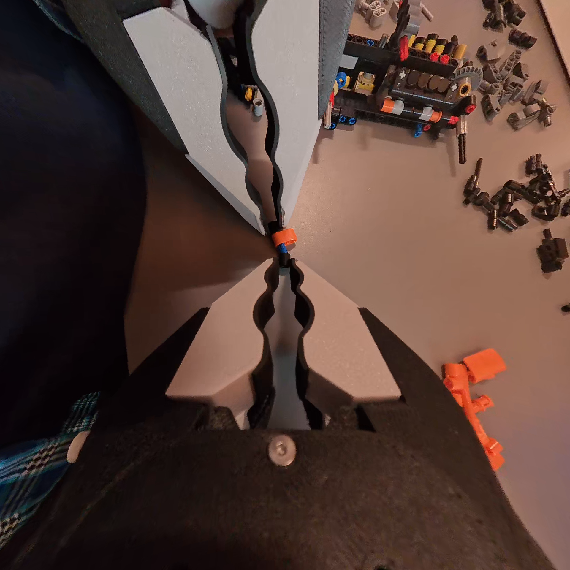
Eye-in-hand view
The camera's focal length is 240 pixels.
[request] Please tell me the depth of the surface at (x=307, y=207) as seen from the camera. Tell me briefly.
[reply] The depth of the surface at (x=307, y=207) is 168 mm.
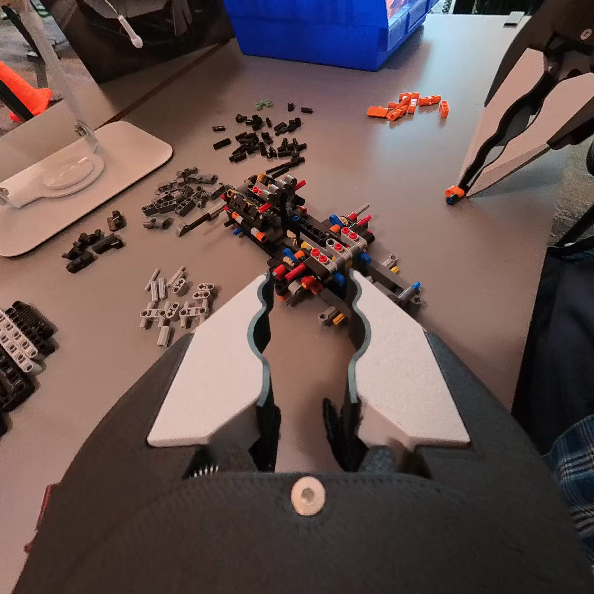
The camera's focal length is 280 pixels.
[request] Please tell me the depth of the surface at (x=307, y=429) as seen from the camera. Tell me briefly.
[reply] The depth of the surface at (x=307, y=429) is 178 mm.
